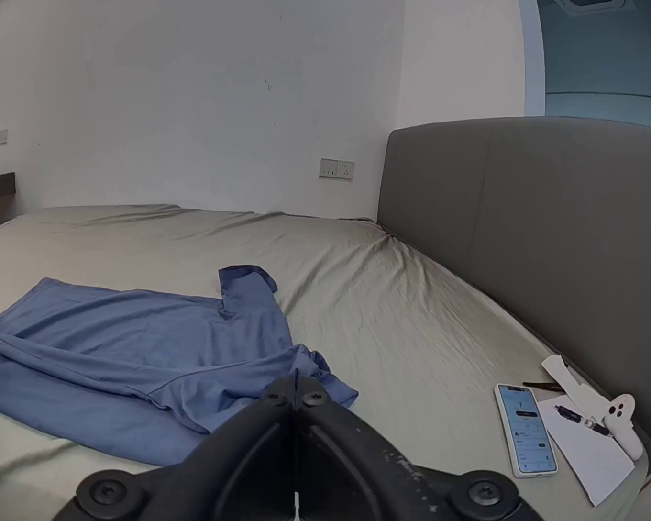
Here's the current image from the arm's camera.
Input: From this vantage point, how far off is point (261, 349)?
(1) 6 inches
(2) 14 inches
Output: 2
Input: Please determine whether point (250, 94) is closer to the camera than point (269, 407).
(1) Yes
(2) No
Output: 2
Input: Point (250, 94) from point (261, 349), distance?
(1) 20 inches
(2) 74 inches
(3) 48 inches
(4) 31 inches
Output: 3
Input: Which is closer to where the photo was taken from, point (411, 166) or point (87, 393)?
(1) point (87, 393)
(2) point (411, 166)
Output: 1
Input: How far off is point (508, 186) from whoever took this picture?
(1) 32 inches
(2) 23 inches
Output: 2
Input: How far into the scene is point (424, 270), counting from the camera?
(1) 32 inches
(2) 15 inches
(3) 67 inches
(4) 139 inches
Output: 1
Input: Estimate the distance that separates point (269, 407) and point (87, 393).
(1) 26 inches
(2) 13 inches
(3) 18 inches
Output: 2
